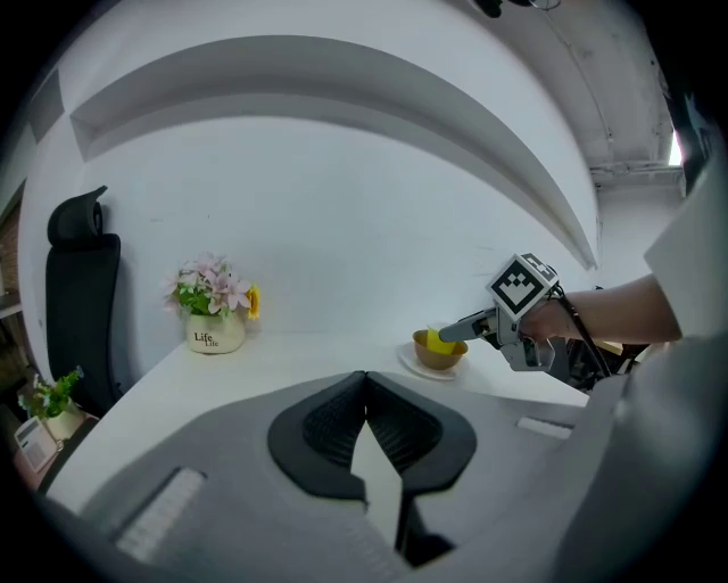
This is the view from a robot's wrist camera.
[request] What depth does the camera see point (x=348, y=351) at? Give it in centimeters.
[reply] around 36.7cm
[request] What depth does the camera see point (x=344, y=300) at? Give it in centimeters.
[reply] around 44.5cm
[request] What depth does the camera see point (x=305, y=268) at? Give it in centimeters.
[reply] around 40.3cm
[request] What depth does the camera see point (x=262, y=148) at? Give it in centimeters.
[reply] around 31.1cm
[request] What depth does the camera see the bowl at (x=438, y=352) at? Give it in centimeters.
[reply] around 29.8cm
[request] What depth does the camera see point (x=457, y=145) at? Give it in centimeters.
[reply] around 45.8cm
